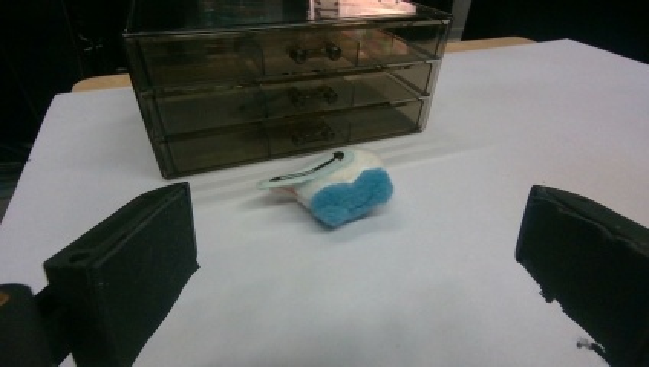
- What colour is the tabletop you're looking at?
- White or pale grey
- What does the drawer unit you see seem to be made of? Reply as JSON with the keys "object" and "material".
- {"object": "drawer unit", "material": "clear tinted plastic"}
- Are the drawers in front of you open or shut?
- All three rows of drawers are shut.
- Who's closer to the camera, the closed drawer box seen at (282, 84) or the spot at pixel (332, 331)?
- The spot at pixel (332, 331).
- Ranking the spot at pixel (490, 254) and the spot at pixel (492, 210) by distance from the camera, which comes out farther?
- The spot at pixel (492, 210).
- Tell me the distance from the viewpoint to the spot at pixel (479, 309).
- 17.9 centimetres.
